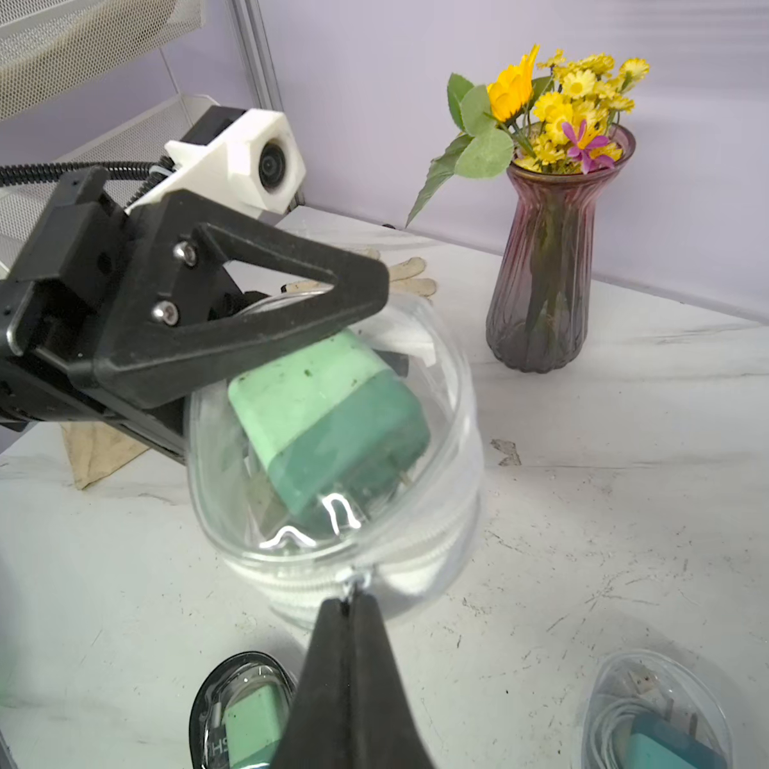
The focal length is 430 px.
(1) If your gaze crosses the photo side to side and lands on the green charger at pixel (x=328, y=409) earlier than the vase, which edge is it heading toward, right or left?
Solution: Right
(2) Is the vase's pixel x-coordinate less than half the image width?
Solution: No
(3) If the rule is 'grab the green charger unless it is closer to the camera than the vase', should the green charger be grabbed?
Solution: No
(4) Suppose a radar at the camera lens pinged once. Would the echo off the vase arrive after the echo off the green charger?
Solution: Yes
